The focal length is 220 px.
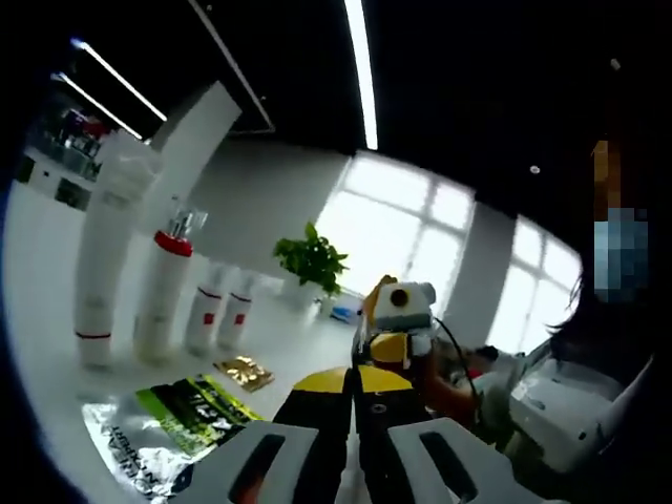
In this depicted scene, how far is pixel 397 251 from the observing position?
2.53 m

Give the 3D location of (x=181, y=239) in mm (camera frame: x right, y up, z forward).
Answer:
(-159, 24, 169)

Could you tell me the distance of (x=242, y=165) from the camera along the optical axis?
2948 millimetres

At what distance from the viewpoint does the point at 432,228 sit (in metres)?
2.53

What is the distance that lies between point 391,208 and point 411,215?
0.853ft

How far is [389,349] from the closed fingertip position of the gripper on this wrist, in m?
0.07

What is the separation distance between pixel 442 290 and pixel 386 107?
2.20 m

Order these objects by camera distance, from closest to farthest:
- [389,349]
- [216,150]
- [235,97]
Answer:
[389,349] < [235,97] < [216,150]

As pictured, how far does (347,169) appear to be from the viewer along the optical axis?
2.78 m

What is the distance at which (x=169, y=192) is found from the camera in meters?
1.90

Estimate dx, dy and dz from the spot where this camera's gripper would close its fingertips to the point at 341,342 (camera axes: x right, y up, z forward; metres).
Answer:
(-0.016, -0.187, 0.528)

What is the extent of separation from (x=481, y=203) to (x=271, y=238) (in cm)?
274.7

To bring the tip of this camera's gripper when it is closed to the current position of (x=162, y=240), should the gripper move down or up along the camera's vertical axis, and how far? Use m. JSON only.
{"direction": "up", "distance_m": 0.073}

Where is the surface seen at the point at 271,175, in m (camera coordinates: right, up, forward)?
(-1.082, 1.260, 2.850)

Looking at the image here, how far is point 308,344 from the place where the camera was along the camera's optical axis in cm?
48.9

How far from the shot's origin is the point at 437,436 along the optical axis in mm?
49

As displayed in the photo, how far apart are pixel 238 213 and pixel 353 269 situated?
1.76 meters

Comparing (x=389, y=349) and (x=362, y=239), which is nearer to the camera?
(x=389, y=349)

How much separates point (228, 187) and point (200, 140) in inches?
38.16

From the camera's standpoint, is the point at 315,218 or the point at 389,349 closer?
the point at 389,349

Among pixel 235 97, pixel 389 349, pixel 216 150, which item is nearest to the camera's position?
pixel 389 349

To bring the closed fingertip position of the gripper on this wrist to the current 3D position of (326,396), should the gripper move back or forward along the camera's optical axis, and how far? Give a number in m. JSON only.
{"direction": "back", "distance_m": 0.046}

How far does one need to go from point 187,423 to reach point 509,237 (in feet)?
10.42

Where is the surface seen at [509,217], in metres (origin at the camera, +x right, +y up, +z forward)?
(2.170, 0.630, 2.366)

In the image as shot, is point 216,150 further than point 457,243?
Yes

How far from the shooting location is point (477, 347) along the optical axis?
214.3 centimetres

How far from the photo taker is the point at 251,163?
2.94m
